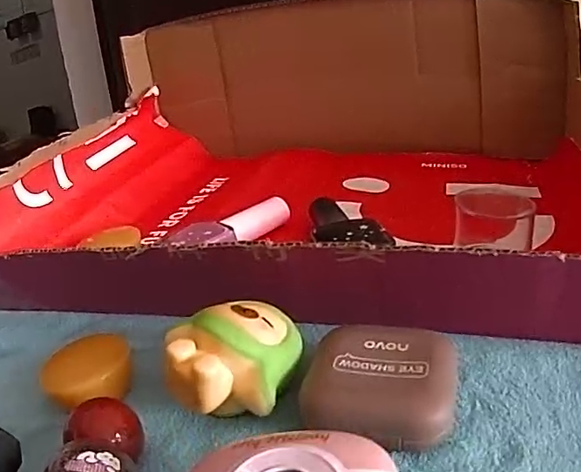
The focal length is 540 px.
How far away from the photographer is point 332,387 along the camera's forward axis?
0.505ft

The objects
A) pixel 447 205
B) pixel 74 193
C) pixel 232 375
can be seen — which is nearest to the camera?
pixel 232 375

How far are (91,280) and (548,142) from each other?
13.63 inches

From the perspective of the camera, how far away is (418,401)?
0.144 meters

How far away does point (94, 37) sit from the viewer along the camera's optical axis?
1.436 metres

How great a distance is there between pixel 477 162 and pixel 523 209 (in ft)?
0.615

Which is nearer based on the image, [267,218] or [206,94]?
[267,218]

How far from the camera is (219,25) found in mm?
431

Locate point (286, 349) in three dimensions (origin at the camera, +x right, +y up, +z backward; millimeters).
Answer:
(-1, -36, -168)

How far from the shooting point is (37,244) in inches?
12.01

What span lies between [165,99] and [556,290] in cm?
39.0

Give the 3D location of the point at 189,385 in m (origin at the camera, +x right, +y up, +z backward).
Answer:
(-0.031, -0.045, -0.157)

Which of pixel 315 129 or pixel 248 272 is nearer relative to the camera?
pixel 248 272

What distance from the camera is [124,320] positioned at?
9.48 inches

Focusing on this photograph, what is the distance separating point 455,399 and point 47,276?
192mm

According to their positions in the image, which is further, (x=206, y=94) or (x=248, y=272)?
(x=206, y=94)

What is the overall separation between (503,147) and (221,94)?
0.780 feet

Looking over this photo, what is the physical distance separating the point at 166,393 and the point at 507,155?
330mm

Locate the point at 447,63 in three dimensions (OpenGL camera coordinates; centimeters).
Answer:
(11.9, 14.0, -39.2)

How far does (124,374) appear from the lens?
0.598 feet

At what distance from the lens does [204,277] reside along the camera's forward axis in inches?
8.40

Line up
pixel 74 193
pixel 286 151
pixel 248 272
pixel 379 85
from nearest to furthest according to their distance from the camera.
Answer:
pixel 248 272
pixel 74 193
pixel 379 85
pixel 286 151

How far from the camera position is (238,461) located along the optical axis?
10.3 cm
